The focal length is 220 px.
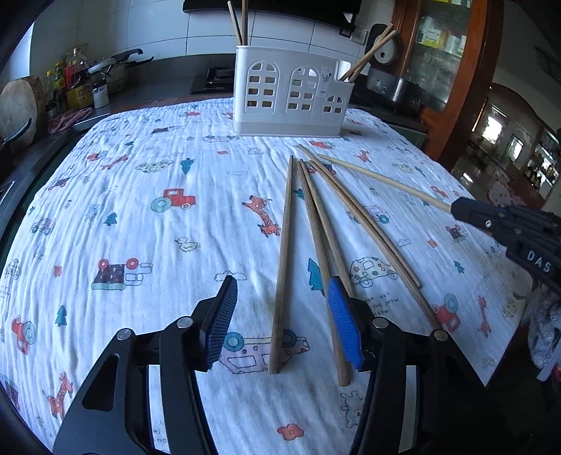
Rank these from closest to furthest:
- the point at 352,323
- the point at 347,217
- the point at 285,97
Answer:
the point at 352,323 < the point at 347,217 < the point at 285,97

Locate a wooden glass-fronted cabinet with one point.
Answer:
(441,46)

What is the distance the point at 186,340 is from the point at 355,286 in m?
0.127

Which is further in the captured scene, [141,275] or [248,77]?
[248,77]

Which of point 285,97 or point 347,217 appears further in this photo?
point 285,97

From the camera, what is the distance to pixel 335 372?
108mm

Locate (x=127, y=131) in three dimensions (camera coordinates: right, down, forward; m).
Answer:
(-0.294, -0.180, 0.302)

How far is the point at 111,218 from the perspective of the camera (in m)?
0.161

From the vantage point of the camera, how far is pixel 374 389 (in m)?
0.044

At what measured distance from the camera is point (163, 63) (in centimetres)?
70.8

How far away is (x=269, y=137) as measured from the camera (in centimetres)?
31.5

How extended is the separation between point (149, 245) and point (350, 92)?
1.175 ft

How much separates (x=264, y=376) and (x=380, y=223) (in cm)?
17.9

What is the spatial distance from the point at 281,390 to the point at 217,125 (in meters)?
0.372

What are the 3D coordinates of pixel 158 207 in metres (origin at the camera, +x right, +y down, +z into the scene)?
(-0.118, -0.018, 0.180)

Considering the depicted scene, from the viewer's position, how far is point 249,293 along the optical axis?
140 millimetres

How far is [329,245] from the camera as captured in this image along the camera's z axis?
178 mm

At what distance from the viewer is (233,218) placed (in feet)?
0.608
